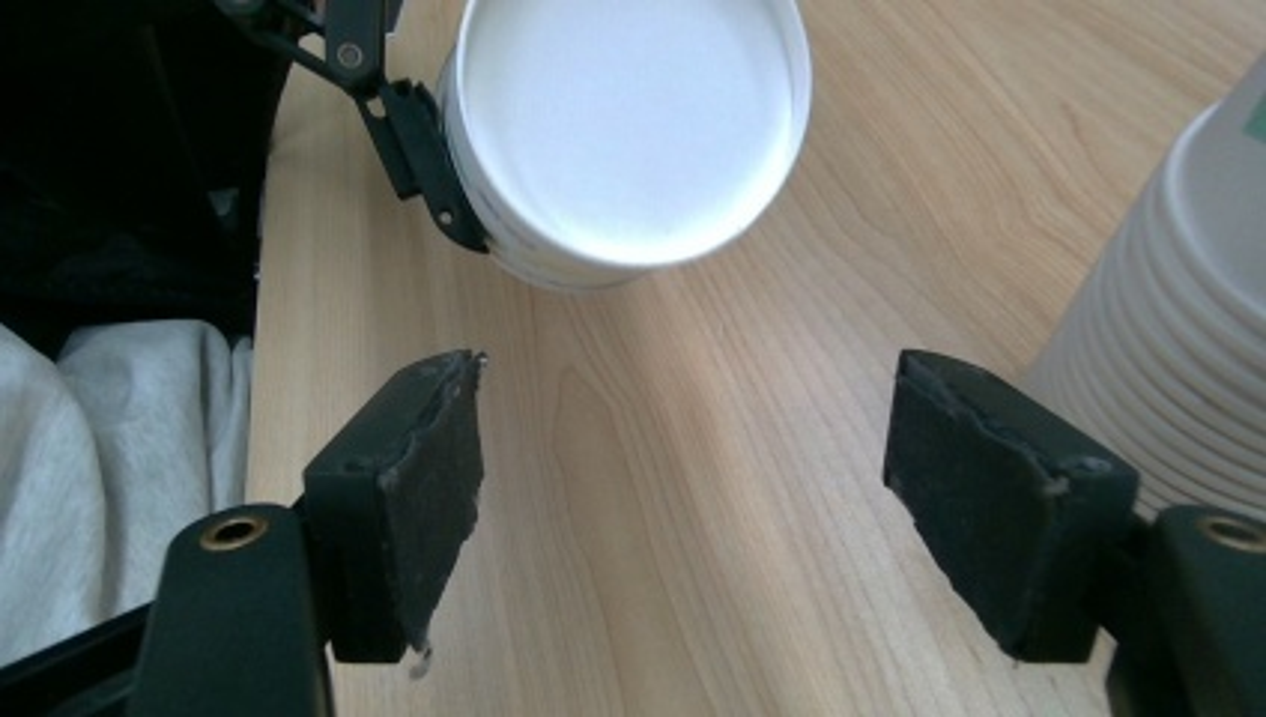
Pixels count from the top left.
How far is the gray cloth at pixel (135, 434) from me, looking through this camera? 23.5 centimeters
